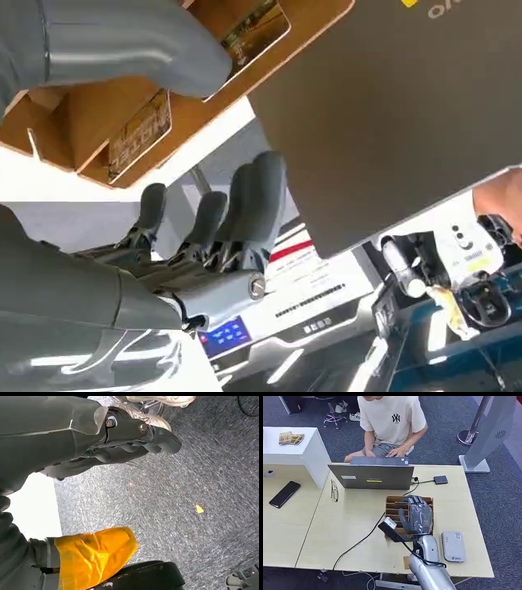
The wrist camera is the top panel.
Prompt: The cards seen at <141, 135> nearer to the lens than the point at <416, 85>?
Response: yep

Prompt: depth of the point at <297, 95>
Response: 29.8 centimetres

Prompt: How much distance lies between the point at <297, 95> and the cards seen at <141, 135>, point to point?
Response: 15.3 centimetres

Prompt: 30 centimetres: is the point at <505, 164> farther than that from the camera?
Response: nope

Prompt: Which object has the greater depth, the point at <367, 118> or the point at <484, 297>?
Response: the point at <484, 297>

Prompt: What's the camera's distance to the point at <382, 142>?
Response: 25.5 centimetres

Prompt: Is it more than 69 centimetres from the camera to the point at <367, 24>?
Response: nope

